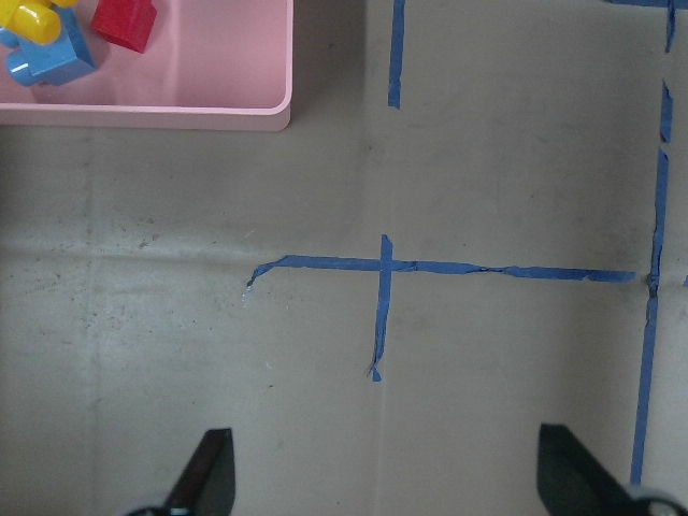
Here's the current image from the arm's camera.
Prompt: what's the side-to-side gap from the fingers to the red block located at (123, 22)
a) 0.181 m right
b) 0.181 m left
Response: b)

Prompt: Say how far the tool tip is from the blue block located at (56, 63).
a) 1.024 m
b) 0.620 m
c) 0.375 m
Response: c)

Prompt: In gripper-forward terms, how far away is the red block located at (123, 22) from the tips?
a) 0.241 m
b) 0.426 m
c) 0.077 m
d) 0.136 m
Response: a)

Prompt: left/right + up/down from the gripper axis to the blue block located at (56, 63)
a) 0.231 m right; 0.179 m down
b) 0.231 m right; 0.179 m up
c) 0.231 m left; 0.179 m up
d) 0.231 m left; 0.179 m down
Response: c)

